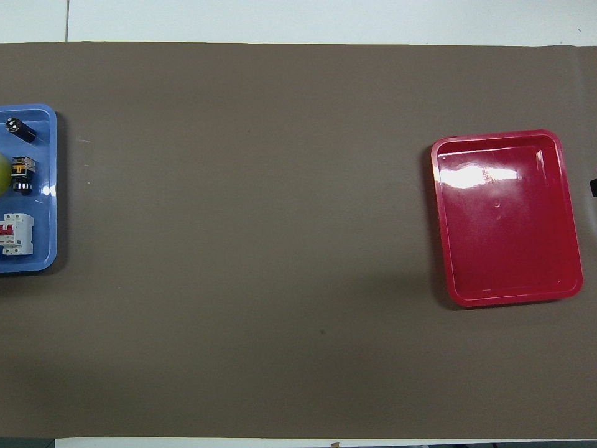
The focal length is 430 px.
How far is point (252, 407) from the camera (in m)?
0.82
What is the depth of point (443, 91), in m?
0.88
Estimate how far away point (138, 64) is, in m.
0.89
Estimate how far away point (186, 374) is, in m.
0.83
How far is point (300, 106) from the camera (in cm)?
88.1
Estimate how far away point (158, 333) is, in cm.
83.9
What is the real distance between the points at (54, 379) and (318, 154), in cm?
68.1
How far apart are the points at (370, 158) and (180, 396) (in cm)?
60.5
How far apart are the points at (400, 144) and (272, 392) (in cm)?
55.9
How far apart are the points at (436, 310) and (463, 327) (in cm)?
6.1
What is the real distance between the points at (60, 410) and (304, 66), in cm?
83.7
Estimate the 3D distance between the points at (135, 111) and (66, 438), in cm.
65.5
